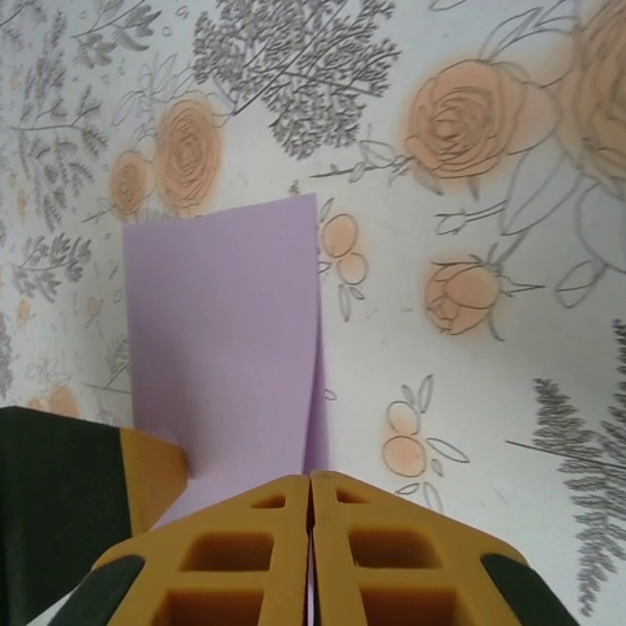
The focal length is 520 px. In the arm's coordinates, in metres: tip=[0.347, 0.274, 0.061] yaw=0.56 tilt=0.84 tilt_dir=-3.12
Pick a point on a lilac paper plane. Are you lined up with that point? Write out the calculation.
Lilac paper plane: at (223, 307)
Where the gripper would land if lowered straight down: (437, 441)
Offset right in the image ≈ -0.080 m
Offset up in the image ≈ 0.030 m
Image right, in the arm's axes = (cos(yaw), sin(yaw)) = (cos(0.56), sin(0.56)) = (0.847, 0.531)
Image up, in the arm's axes = (-sin(yaw), cos(yaw)) = (-0.531, 0.847)
Move = offset right · image right + offset up · image up = -0.080 · (0.847, 0.531) + 0.030 · (-0.531, 0.847) = (-0.084, -0.017) m
Target = tip + move = (0.347, 0.274) + (-0.084, -0.017) = (0.263, 0.257) m
Length of the move = √((-0.084)² + (-0.017)²) = 0.086 m
Lined up (within 0.02 m)? 0.086 ≥ 0.02, so no
